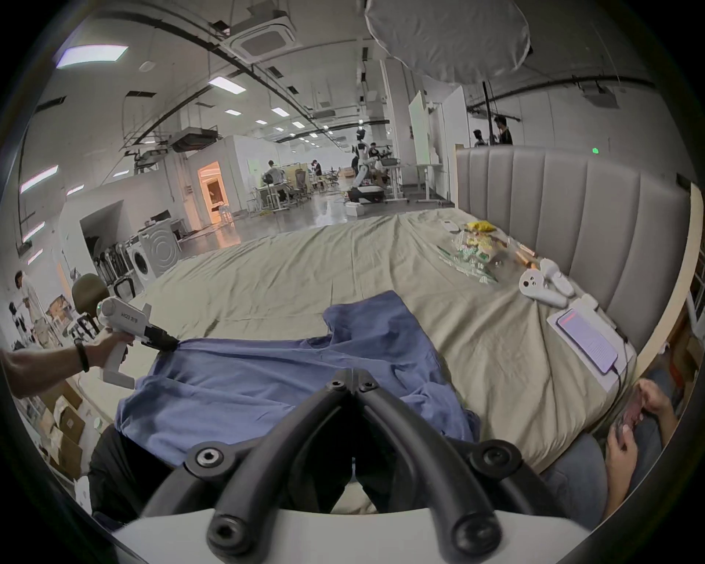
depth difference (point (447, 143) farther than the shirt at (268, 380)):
2270 mm
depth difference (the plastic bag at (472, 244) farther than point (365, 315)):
118 mm
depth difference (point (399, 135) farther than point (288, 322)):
4155 mm
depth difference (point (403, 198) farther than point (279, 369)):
3546 mm
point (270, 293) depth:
558 mm
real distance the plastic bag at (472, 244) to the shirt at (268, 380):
604 mm
